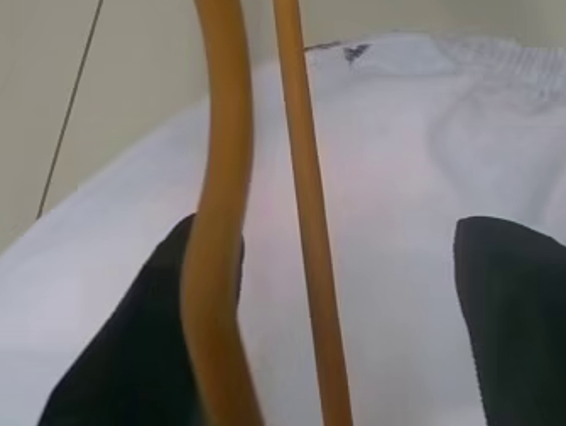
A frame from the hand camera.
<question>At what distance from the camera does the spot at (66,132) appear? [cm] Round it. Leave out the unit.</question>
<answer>31</answer>
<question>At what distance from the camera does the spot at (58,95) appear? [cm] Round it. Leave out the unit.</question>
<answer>32</answer>
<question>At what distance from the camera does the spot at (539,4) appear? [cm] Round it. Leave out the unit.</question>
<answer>27</answer>
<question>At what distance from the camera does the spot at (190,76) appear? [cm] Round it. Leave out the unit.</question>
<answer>30</answer>
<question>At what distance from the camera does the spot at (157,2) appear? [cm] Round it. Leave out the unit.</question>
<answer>33</answer>
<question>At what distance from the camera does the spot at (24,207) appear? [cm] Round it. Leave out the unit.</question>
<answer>29</answer>
